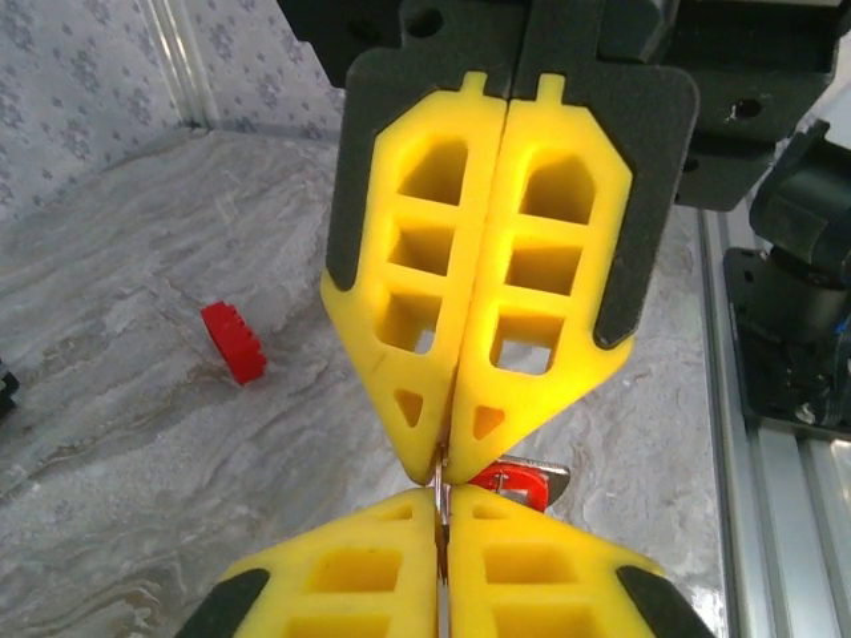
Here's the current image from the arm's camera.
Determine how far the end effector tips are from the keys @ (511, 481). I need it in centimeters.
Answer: About 2.0 cm
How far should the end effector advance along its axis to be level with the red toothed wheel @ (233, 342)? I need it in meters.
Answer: About 0.259 m
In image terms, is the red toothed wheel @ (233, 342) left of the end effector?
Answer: Yes
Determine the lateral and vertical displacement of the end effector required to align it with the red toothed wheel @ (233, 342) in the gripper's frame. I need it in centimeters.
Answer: 14.6 cm to the left, 10.3 cm down
